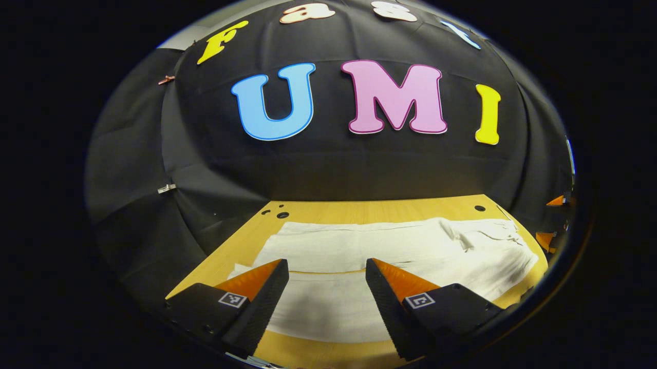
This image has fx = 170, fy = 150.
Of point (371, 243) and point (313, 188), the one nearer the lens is point (371, 243).
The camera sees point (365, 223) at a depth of 0.55 m.
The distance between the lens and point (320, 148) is 0.58 m.
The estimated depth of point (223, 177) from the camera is 0.70 m.
